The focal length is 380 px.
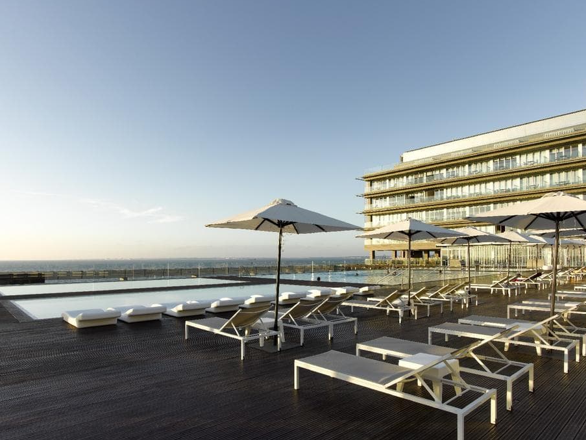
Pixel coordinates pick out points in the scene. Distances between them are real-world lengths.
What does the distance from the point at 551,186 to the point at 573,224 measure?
1299 inches

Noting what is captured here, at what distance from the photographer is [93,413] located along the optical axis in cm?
368

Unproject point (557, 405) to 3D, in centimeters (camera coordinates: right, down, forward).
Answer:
(258, 179, 382)

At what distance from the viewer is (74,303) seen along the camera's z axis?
12886mm

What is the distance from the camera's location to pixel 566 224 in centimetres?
927

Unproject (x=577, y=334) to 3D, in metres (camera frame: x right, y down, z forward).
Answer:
(4.56, 1.82, 6.21)

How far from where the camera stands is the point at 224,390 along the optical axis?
14.0 feet

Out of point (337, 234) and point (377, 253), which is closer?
point (337, 234)

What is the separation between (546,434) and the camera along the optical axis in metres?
3.18

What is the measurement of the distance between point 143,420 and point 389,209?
1936 inches

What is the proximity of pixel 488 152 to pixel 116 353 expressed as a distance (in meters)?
43.9

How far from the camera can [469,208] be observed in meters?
43.1

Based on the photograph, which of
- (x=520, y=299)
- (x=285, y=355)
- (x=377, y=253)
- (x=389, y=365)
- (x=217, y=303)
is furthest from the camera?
(x=377, y=253)

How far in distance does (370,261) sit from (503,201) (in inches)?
671

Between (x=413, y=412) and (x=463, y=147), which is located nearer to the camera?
(x=413, y=412)

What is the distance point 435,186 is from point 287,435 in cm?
4692

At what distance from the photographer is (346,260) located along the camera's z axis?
4866 cm

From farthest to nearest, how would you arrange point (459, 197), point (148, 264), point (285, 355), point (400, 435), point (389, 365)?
point (459, 197)
point (148, 264)
point (285, 355)
point (389, 365)
point (400, 435)

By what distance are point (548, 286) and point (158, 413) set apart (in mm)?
19281

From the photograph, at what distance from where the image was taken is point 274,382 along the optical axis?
4.53m

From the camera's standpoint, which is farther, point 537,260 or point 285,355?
point 537,260

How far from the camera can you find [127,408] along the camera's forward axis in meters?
3.78

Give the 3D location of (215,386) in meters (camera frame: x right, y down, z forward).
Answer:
(-0.86, 1.83, 4.40)
